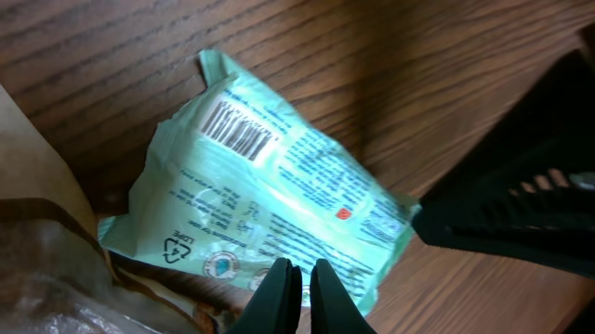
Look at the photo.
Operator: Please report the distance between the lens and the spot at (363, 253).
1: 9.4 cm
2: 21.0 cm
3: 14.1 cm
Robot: 3: 14.1 cm
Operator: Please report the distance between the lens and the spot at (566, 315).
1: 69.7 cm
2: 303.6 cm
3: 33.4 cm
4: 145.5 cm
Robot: 3: 33.4 cm
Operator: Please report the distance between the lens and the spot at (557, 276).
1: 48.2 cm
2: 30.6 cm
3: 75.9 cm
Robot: 2: 30.6 cm
